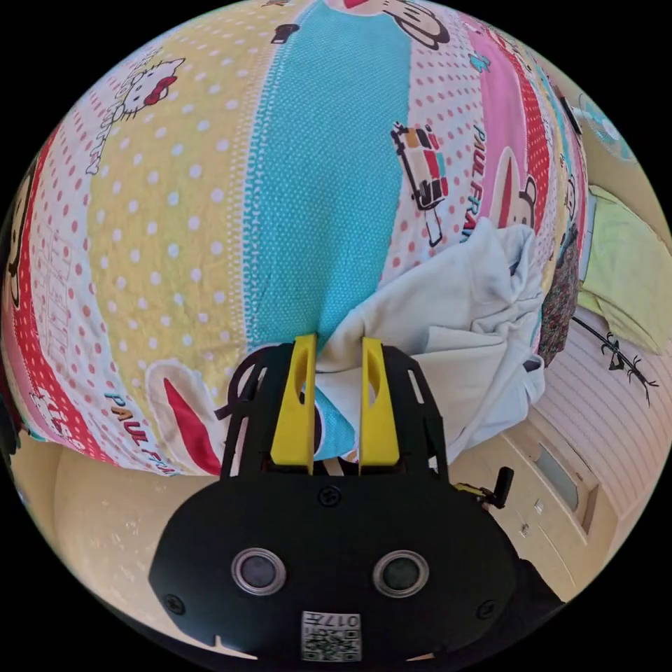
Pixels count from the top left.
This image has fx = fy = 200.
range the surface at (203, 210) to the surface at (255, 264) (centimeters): 3.6
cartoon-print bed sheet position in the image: (209, 209)
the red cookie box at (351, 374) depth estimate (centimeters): Not in this picture.
